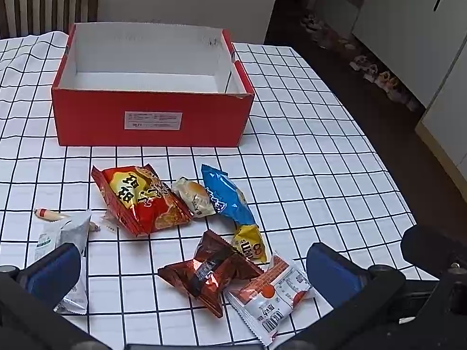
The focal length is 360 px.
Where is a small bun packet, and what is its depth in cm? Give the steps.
Location: (196, 196)
Edges: (179, 178), (209, 215)
Apparent size = sqrt((209 - 179)^2 + (215 - 178)^2) = 48 px
Real size: about 6.5 cm
Depth = focal length * real size / apparent size = 360 * 6.5 / 48 = 48.8 cm
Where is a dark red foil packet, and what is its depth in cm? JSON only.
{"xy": [210, 270], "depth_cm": 35.4}
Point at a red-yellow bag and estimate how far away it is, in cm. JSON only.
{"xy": [141, 199], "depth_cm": 41.6}
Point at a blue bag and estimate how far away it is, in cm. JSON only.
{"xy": [226, 196], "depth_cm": 44.6}
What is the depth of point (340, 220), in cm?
49.7
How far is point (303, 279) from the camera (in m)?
0.39
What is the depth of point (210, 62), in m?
0.68
